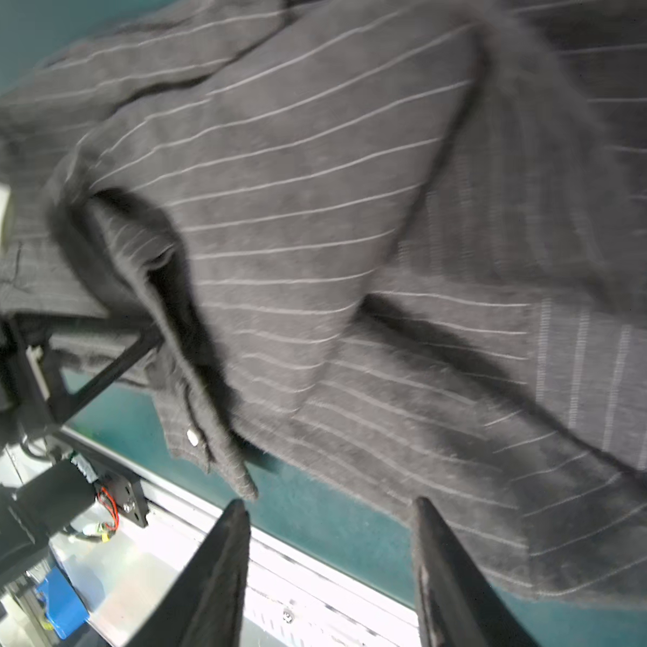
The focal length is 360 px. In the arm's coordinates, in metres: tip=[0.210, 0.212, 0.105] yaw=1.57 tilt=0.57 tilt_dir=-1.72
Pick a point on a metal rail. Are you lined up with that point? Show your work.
Metal rail: at (298, 565)
Where the gripper would land: (402, 389)
Gap right in the image ≈ -0.076 m
Gap up in the image ≈ -0.191 m
Image right, in the arm's axes = (cos(yaw), sin(yaw)) = (cos(1.57), sin(1.57)) = (0.001, 1.000)
Image up, in the arm's axes = (-sin(yaw), cos(yaw)) = (-1.000, 0.001)
Move = gap right × image right + gap up × image up = -0.076 × (0.001, 1.000) + (-0.191) × (-1.000, 0.001) = (0.191, -0.076) m
New position = tip + move = (0.210, 0.212) + (0.191, -0.076) = (0.401, 0.136) m
Length of the move = √(0.191² + (-0.076)²) = 0.206 m
Lined up (within 0.02 m)? 0.206 ≥ 0.02, so no
